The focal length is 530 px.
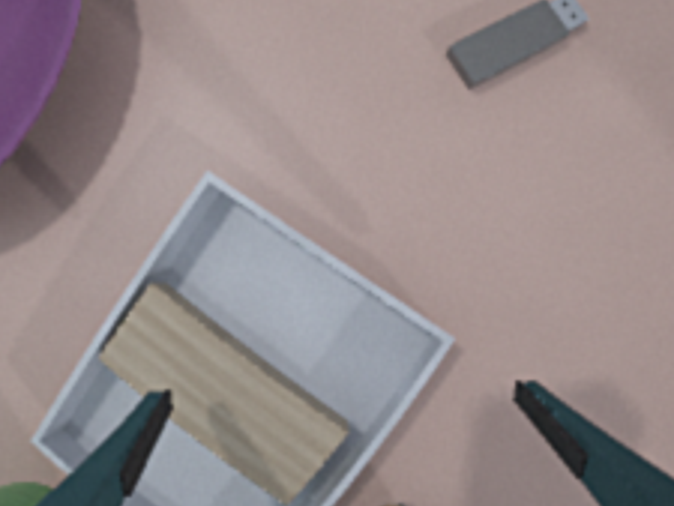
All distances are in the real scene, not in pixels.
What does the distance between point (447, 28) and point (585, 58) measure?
0.051 meters

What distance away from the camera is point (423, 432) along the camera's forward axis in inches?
6.13

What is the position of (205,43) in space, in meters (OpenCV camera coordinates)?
(-0.043, -0.070, 0.164)

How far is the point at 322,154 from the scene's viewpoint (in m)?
0.161

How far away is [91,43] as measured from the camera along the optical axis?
6.45 inches

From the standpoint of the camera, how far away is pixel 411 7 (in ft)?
0.539

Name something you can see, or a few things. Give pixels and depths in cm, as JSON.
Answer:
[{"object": "plug", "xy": [513, 40], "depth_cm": 15.6}, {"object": "tray", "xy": [283, 330], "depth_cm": 15.5}, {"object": "block", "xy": [226, 393], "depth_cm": 13.9}]

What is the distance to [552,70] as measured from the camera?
163 millimetres

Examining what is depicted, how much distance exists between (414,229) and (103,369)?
10.6 centimetres

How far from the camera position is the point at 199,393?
13.9cm

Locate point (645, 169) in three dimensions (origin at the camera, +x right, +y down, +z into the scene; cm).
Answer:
(10.7, -2.7, 16.1)

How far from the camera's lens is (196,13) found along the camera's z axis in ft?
0.539

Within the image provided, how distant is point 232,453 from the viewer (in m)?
0.138
